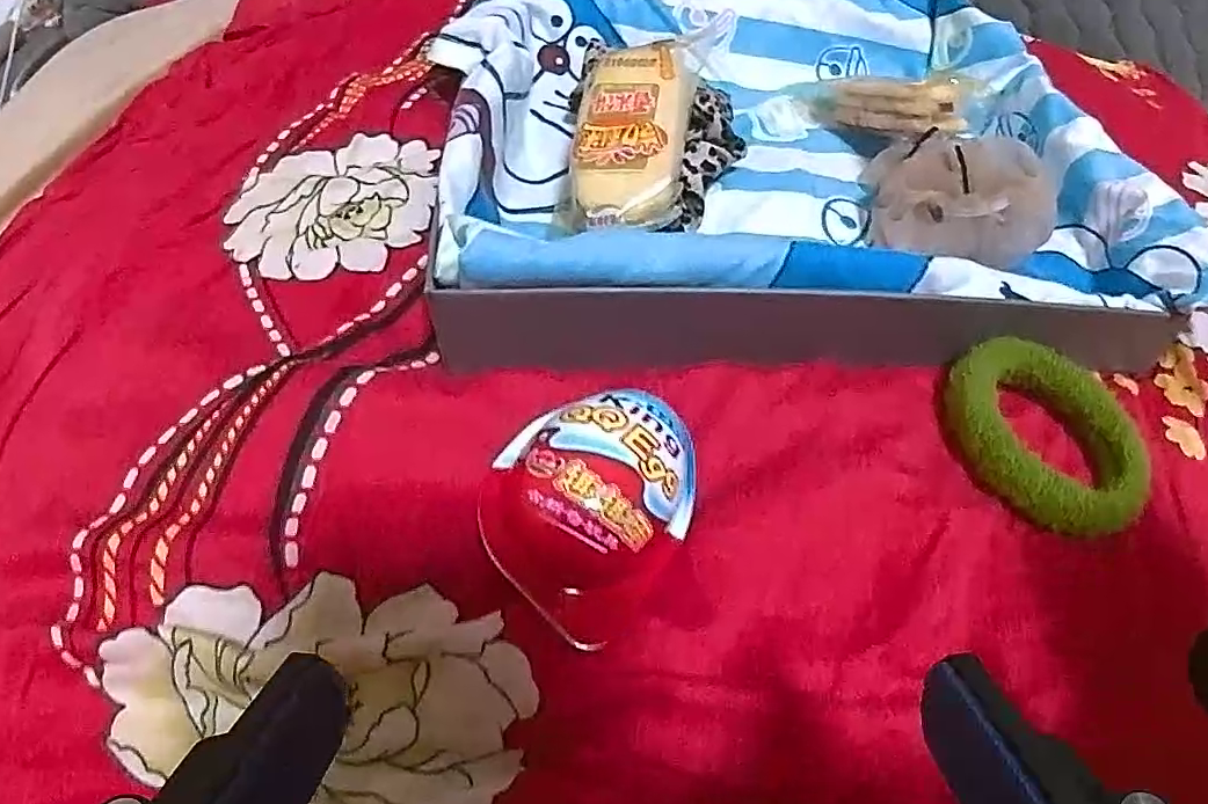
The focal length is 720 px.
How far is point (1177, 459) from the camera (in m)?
0.225
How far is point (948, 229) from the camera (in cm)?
25.9
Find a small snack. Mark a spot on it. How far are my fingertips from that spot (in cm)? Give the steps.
Where the fingertips would meet: at (639, 643), depth ≈ 13.1 cm
Small snack: at (589, 502), depth ≈ 17.4 cm
Ahead = object depth − fingertip depth = 17.4 − 13.1 = 4.3 cm
Right of the fingertips ≈ -1.2 cm
Down from the fingertips ≈ -2.4 cm
Distance = √(ahead² + right² + down²) = √(4.3² + (-1.2)² + (-2.4)²) = 5.1 cm
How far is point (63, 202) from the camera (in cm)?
24.4
